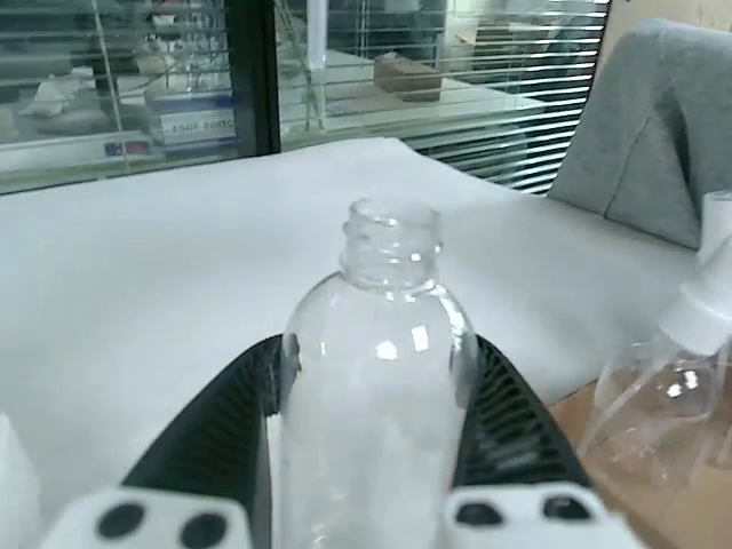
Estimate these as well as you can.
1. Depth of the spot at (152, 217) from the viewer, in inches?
19.8 in
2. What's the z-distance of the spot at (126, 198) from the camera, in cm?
53.4 cm
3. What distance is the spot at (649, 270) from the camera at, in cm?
46.9 cm
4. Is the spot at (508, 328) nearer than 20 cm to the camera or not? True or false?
false
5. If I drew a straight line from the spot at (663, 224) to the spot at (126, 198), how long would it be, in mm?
503 mm
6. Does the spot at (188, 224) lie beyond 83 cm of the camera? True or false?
false
